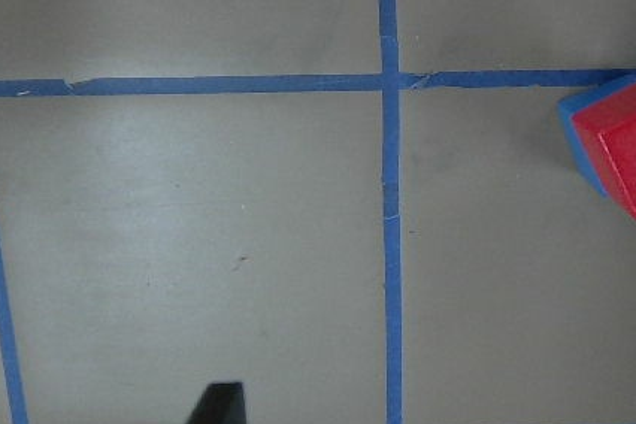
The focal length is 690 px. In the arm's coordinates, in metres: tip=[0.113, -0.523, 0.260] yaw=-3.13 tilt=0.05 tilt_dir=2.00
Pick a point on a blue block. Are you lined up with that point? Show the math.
Blue block: at (578, 102)
Going straight down, the gripper lands at: (412, 171)
Error right in the picture ≈ 0.094 m
Error up in the picture ≈ 0.042 m
Picture right, in the arm's axes = (cos(yaw), sin(yaw)) = (cos(-3.13), sin(-3.13)) = (-1.000, -0.012)
Picture up, in the arm's axes = (-sin(yaw), cos(yaw)) = (0.012, -1.000)
Move = error right × picture right + error up × picture up = 0.094 × (-1.000, -0.012) + 0.042 × (0.012, -1.000) = (-0.093, -0.043) m
New position = tip + move = (0.113, -0.523) + (-0.093, -0.043) = (0.020, -0.566) m
Length of the move = √((-0.093)² + (-0.043)²) = 0.102 m
Lined up (within 0.02 m)? 0.102 ≥ 0.02, so no
